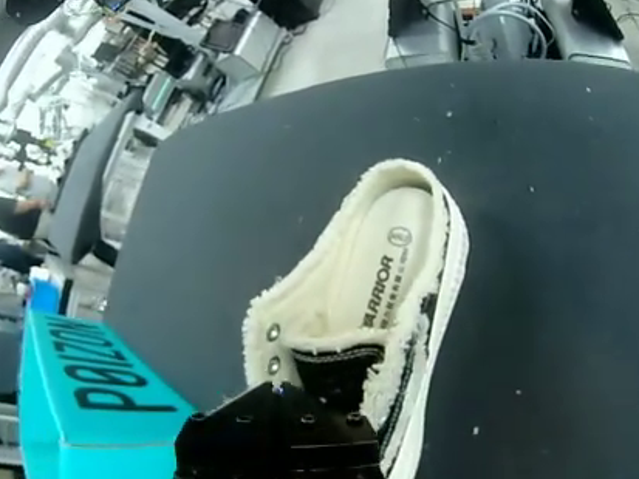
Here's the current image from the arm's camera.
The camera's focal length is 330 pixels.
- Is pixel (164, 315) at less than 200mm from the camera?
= No
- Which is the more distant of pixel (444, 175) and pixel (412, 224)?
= pixel (444, 175)
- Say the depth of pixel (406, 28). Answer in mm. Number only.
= 868
